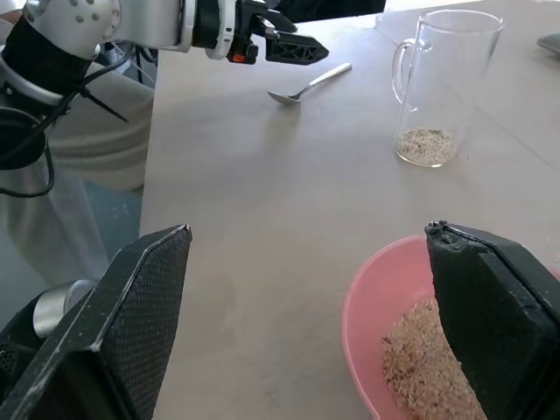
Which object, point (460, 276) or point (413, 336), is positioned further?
point (413, 336)

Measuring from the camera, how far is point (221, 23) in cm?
32.0

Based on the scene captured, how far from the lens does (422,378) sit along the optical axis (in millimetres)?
193

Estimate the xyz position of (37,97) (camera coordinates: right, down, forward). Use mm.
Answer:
(-216, -101, 308)

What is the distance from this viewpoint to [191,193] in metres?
0.339

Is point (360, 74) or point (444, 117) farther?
point (360, 74)

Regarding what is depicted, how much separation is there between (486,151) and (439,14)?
14.5cm

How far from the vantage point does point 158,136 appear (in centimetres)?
41.8

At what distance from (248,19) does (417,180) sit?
22.8 centimetres

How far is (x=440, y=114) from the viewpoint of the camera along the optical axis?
324 mm

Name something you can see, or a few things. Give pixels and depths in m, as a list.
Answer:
- little oatmeal (426, 141): 0.346 m

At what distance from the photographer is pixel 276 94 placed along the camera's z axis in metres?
0.450

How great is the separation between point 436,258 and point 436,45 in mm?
259

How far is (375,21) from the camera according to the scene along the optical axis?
66.8cm

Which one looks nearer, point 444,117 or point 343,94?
point 444,117

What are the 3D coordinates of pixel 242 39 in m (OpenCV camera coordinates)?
(-0.033, -0.171, 0.345)

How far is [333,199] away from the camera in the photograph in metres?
0.320

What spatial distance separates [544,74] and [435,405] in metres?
0.484
